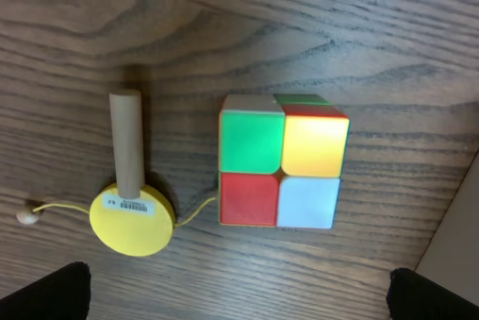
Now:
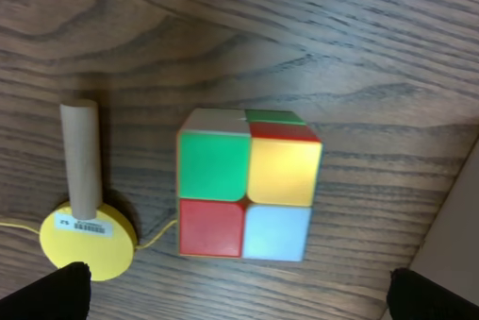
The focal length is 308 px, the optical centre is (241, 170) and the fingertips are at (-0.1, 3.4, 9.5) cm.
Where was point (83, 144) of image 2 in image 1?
[129, 130]
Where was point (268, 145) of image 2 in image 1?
[300, 122]
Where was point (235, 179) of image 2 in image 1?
[270, 154]
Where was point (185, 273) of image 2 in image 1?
[219, 249]
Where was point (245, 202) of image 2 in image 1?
[280, 175]
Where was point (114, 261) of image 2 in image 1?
[155, 237]
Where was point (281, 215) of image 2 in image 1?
[313, 186]
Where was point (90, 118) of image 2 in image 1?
[135, 106]
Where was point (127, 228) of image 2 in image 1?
[167, 207]
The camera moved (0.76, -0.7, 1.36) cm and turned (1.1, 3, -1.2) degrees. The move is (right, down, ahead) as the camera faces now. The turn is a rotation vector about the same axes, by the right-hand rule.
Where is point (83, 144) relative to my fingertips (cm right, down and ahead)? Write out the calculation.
Same point in image 1: (129, 130)
Lens distortion: small
Corrected for the turn = (129, 130) rotated by (-1.1, -3, 1.2) degrees = (111, 133)
Disparity in x = 111 - 83 = 28 px
Pixels from centre = 111 - 241 = -130 px
Depth = (focal length * move right - pixels from centre * move ahead) / disparity = (308 * 0.76 - (-130) * 1.36) / 28 = (234.08 - (-176.8)) / 28 = 410.88 / 28 = 14.7 cm
Right of the camera = (x - centre x) * depth / focal length = (83 - 241) * 14.7 / 308 = -7.5 cm
Down from the camera = (y - centre y) * depth / focal length = (144 - 170) * 14.7 / 308 = -1.2 cm
From the fingertips = (right, down, depth) - fingertips = (-7.5, -1.2, 14.7) - (-0.1, 3.4, 9.5) = (-7.4, -4.6, 5.2) cm
If I closed now, would that point be between the fingertips? no
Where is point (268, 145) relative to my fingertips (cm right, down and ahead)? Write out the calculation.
Same point in image 1: (300, 122)
Lens distortion: small
Corrected for the turn = (300, 122) rotated by (-1.1, -3, 1.2) degrees = (284, 129)
Disparity in x = 284 - 268 = 16 px
Pixels from centre = 284 - 241 = 43 px
Depth = (focal length * move right - pixels from centre * move ahead) / disparity = (308 * 0.76 - 43 * 1.36) / 16 = (234.08 - 58.48) / 16 = 175.6 / 16 = 11.0 cm
Right of the camera = (x - centre x) * depth / focal length = (268 - 241) * 11.0 / 308 = 1.0 cm
Down from the camera = (y - centre y) * depth / focal length = (145 - 170) * 11.0 / 308 = -0.9 cm
From the fingertips = (right, down, depth) - fingertips = (1.0, -0.9, 11.0) - (-0.1, 3.4, 9.5) = (1.1, -4.3, 1.5) cm
If I closed now, would that point be between the fingertips? no
